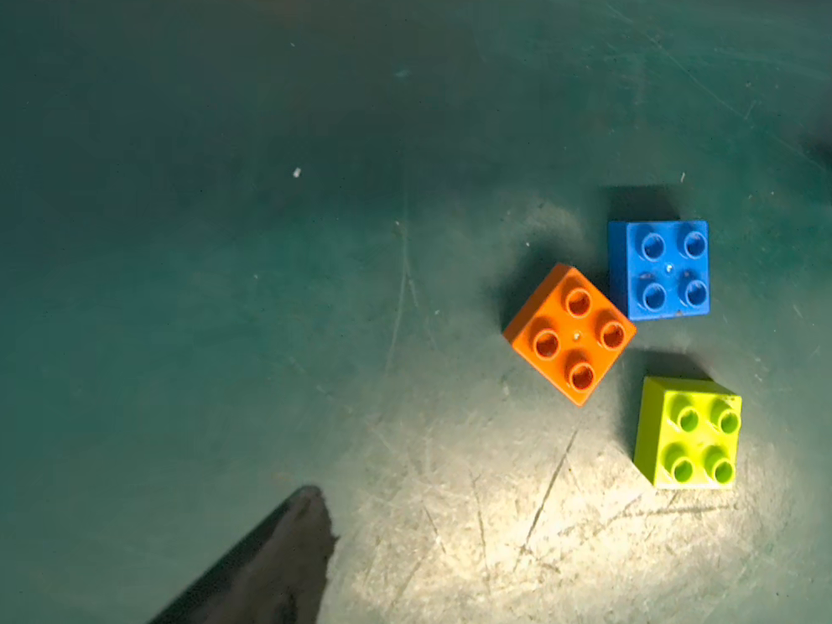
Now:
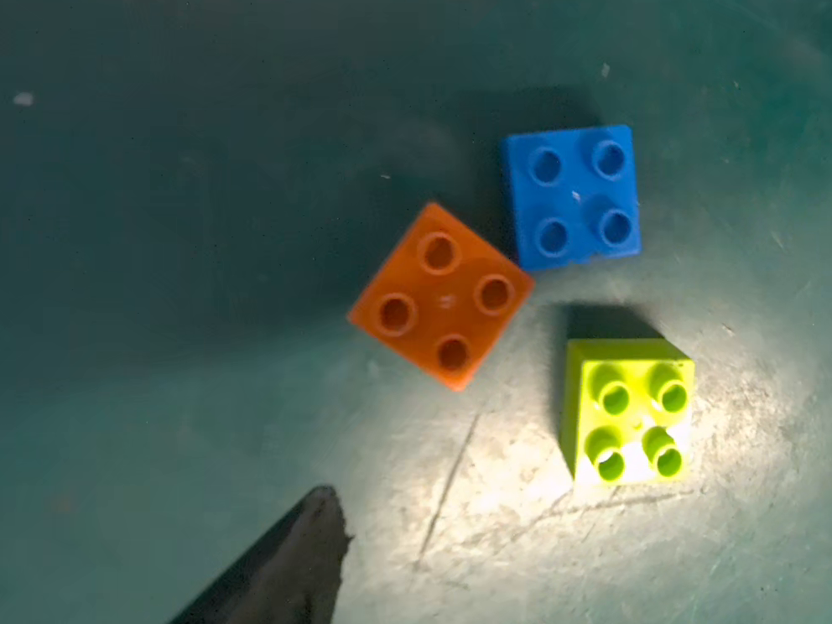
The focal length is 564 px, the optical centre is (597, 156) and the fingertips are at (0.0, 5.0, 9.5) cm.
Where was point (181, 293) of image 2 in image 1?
[383, 319]
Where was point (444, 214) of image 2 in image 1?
[579, 274]
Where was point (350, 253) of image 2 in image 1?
[499, 299]
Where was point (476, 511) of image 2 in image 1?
[569, 507]
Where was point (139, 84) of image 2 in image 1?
[373, 167]
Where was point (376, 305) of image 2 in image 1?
[534, 337]
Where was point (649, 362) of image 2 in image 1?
[710, 395]
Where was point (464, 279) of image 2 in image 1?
[594, 323]
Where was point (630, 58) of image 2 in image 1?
[700, 169]
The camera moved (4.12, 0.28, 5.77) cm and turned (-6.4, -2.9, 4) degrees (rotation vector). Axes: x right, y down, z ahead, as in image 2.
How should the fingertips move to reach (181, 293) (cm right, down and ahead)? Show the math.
Same point in image 1: (383, 319)
Lens distortion: small
Without the rotation = (383, 319) rotated by (6.4, 2.9, -4) degrees = (429, 263)
Disparity in x = 429 - 181 = 248 px
Pixels from centre = 429 - 597 = -168 px
Depth = (focal length * move right - pixels from centre * move ahead) / disparity = (564 * 4.12 - (-168) * 5.77) / 248 = (2323.68 - (-969.36)) / 248 = 3293.04 / 248 = 13.3 cm
Right of the camera ~ -9.8 cm
Down from the camera ~ 3.0 cm
From the fingertips = (right, down, depth) - fingertips = (-9.8, 3.0, 13.3) - (0.0, 5.0, 9.5) = (-9.8, -2.0, 3.8) cm
Between the fingers? no
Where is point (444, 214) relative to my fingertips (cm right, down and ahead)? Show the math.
Same point in image 1: (579, 274)
Lens distortion: small
Without the rotation = (579, 274) rotated by (6.4, 2.9, -4) degrees = (614, 209)
Disparity in x = 614 - 444 = 170 px
Pixels from centre = 614 - 597 = 17 px
Depth = (focal length * move right - pixels from centre * move ahead) / disparity = (564 * 4.12 - 17 * 5.77) / 170 = (2323.68 - 98.09) / 170 = 2225.59 / 170 = 13.1 cm
Right of the camera ~ -3.5 cm
Down from the camera ~ 1.2 cm
From the fingertips = (right, down, depth) - fingertips = (-3.5, 1.2, 13.1) - (0.0, 5.0, 9.5) = (-3.5, -3.8, 3.6) cm
Between the fingers? no
